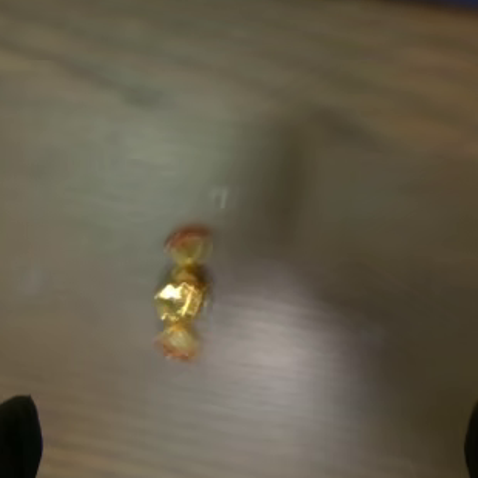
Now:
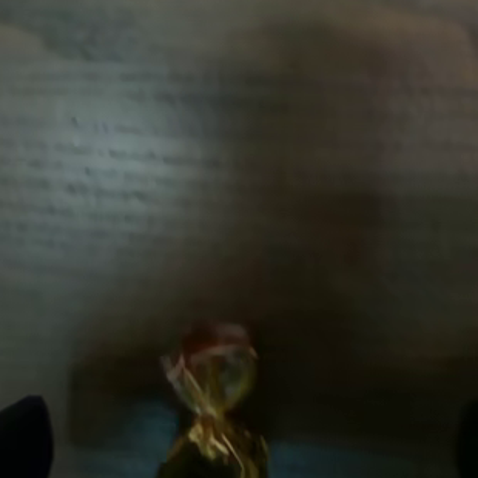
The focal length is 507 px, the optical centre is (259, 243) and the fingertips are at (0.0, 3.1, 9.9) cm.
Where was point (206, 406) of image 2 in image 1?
[183, 259]
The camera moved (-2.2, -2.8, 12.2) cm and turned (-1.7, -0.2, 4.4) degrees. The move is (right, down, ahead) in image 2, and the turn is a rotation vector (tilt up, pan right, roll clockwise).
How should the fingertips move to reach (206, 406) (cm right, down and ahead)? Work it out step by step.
Match in image 1: (183, 259)
Lens distortion: small
With the camera's turn undone = (183, 259) rotated by (1.7, 0.2, -4.4) degrees = (186, 250)
Shift in y = 250 − 406 = -156 px
Pixels from centre = 250 − 243 = 7 px
Depth = (focal length × move down − pixels from centre × move ahead) / shift = (507 × (-2.8) − 7 × 12.2) / (-156) = (-1419.6 − 85.4) / (-156) = -1505 / (-156) = 9.6 cm
Right of the camera = (x − centre x) × depth / focal length = (206 − 259) × 9.6 / 507 = -1.0 cm
Down from the camera = (y − centre y) × depth / focal length = (406 − 243) × 9.6 / 507 = 3.1 cm
From the fingertips = (right, down, depth) − fingertips = (-1.0, 3.1, 9.6) − (0.0, 3.1, 9.9) = (-1.0, 0.0, -0.3) cm
Is that point where the fingertips would close? yes
